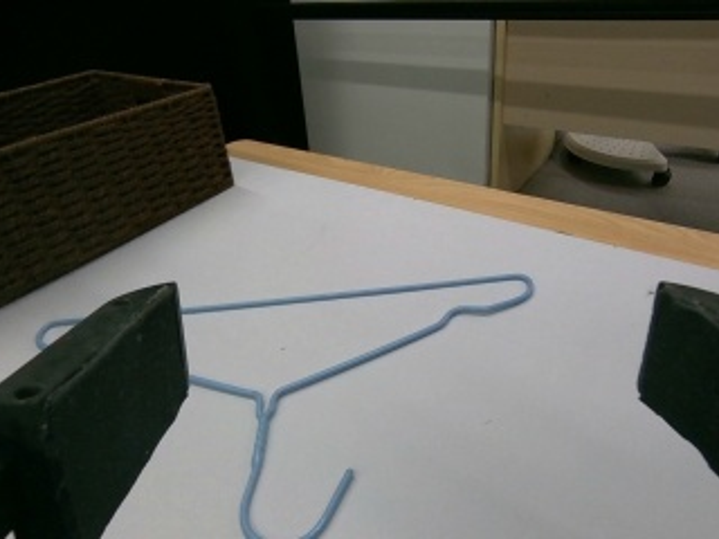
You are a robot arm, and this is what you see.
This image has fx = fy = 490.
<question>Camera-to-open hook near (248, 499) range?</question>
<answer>about 25.5 cm</answer>
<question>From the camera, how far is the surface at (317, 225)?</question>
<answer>about 49.4 cm</answer>
